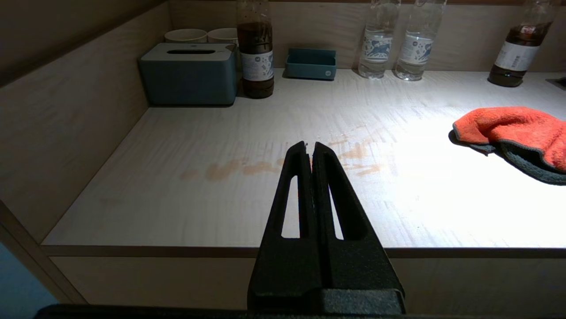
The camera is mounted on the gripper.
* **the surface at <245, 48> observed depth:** 52 cm
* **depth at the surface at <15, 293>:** 30 cm
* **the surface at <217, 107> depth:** 55 cm
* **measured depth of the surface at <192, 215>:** 35 cm
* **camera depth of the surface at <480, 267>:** 33 cm
